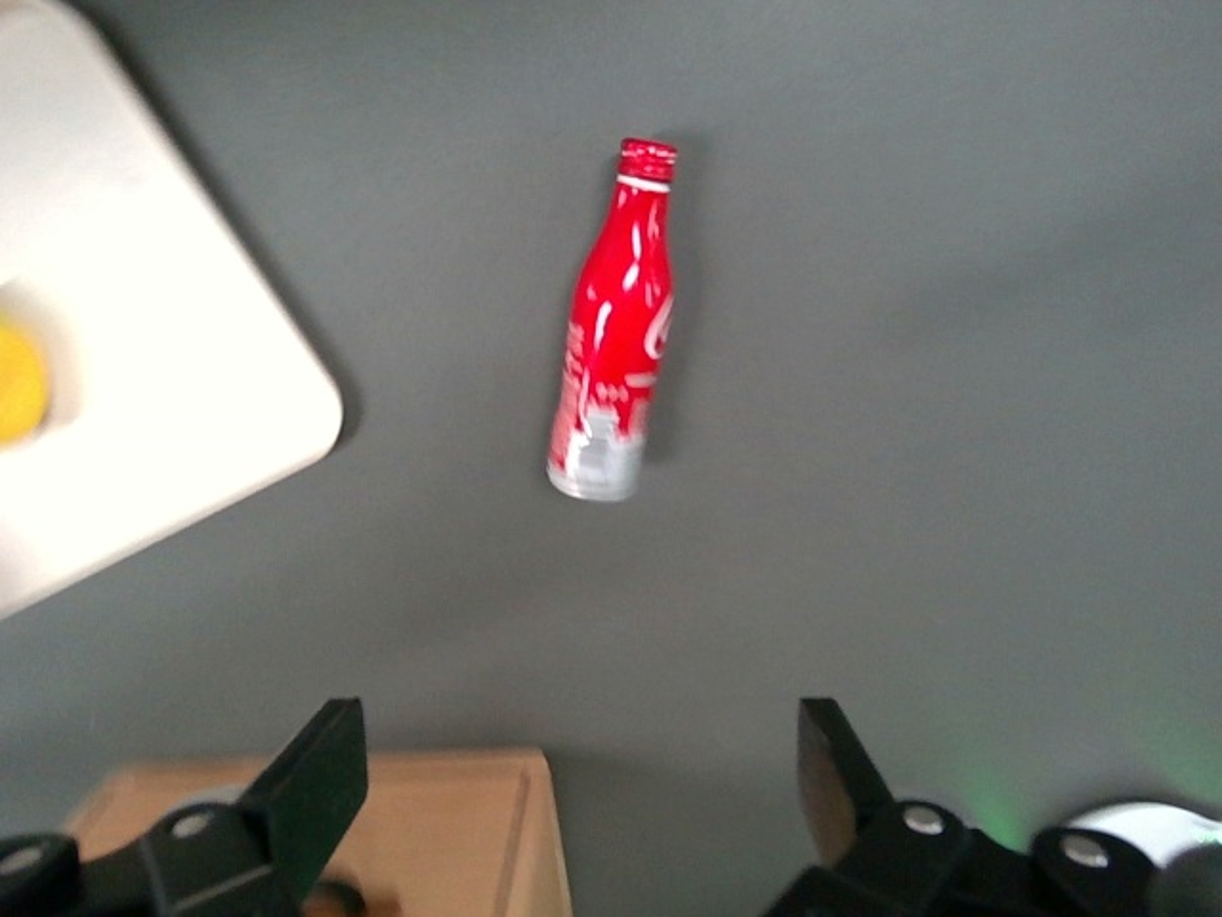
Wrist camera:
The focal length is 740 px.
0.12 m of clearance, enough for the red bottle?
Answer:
Yes
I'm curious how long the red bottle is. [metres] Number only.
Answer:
0.189
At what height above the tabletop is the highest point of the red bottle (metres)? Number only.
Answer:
0.039
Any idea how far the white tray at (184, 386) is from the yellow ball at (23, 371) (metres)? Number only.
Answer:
0.077
